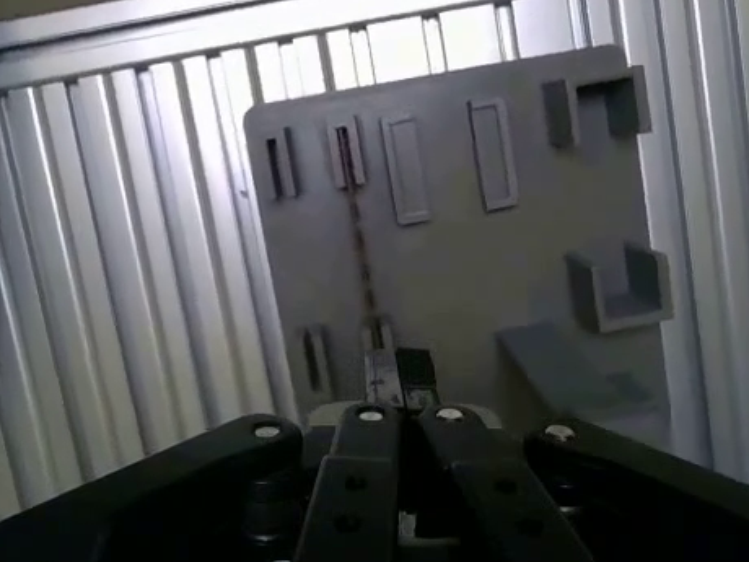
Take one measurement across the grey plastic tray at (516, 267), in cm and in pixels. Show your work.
Physical span ≈ 20.4 cm
Edges: (277, 300), (647, 242)
Span in the image = √((647 − 277)² + (300 − 242)²) = 375 px
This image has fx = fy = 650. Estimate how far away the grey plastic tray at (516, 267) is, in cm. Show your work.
Distance = focal length × physical span ÷ span in the image = 650 × 20.4 ÷ 375 = 35.4 cm
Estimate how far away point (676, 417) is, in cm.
36.4
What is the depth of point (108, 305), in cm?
36.2
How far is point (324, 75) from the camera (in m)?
0.35
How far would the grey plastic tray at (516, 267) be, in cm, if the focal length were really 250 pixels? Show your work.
Distance = focal length × physical span ÷ span in the image = 250 × 20.4 ÷ 375 = 13.6 cm
